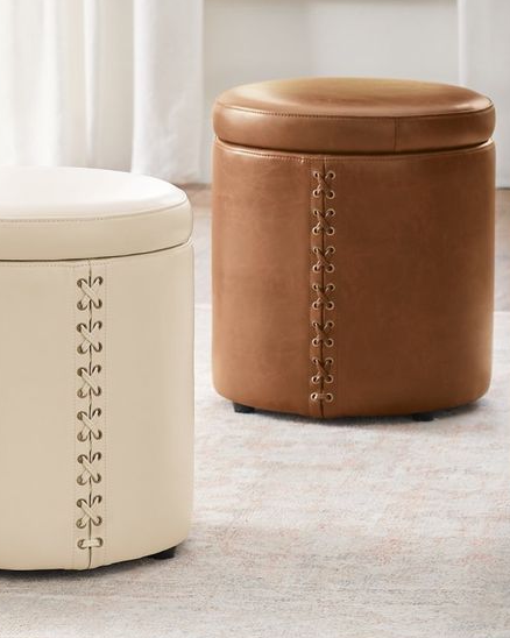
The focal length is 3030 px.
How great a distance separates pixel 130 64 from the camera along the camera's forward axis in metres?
8.27

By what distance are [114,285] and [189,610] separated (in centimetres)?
38

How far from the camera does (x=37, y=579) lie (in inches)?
140

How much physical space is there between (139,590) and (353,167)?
1.15 metres

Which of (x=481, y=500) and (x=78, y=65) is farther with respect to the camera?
(x=78, y=65)

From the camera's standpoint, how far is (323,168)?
14.7 ft

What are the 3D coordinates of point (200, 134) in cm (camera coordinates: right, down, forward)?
(-14, -49, 809)

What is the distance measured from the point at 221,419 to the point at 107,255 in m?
1.29

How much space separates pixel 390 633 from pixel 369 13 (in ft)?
16.4

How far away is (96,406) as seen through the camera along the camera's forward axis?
345 cm

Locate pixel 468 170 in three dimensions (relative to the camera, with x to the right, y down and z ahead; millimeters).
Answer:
(325, -226, 4602)

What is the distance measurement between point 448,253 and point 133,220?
3.87 ft

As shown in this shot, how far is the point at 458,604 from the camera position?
135 inches

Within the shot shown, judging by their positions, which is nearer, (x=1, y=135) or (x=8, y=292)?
(x=8, y=292)

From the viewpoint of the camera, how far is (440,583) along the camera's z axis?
3541 millimetres

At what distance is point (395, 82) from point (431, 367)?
1.81 ft

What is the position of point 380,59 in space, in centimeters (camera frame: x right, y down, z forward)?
(34, -70, 819)

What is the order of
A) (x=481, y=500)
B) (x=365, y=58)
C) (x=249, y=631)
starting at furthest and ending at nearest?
1. (x=365, y=58)
2. (x=481, y=500)
3. (x=249, y=631)

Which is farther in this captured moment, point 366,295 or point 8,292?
point 366,295

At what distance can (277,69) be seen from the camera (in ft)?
27.2

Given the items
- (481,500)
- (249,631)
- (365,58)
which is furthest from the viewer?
(365,58)

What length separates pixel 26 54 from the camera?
824 cm

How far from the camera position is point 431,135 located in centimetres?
451
